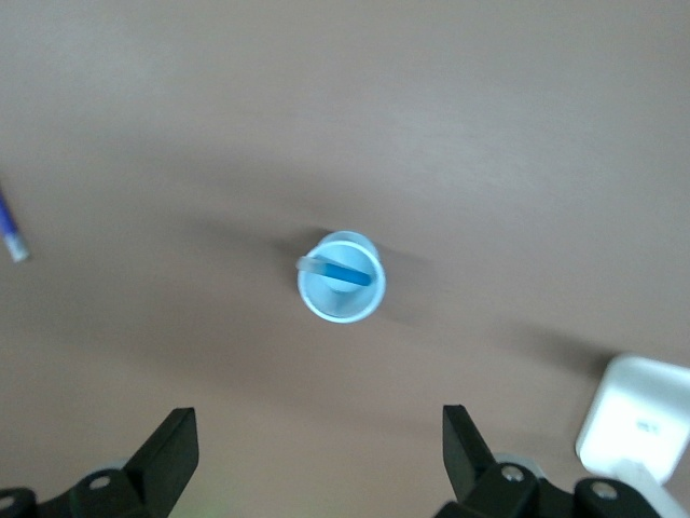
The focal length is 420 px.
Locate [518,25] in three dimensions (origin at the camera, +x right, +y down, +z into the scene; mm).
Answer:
(189, -260, 458)

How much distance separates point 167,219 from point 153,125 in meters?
0.12

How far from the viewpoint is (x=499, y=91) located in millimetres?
474

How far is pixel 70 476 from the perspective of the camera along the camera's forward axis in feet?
2.13

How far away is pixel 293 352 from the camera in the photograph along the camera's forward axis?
0.57m

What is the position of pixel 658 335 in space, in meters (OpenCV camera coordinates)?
(0.392, 0.094, 0.522)

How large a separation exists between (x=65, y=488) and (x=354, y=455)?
0.47 metres

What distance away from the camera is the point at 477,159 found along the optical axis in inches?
19.43

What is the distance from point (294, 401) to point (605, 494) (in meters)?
0.53

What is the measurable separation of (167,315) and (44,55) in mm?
356

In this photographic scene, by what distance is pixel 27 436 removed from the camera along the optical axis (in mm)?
640

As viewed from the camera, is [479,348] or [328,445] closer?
[479,348]

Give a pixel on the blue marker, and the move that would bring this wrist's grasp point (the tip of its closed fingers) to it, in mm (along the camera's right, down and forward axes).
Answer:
(347,276), offset (11, -41, 327)

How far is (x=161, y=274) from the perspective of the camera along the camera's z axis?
561 mm

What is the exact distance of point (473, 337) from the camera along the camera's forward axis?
1.784ft

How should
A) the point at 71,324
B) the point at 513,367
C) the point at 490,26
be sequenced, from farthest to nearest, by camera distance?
the point at 71,324 > the point at 513,367 > the point at 490,26

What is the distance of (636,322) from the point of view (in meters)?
0.52

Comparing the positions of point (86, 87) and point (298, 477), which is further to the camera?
point (298, 477)
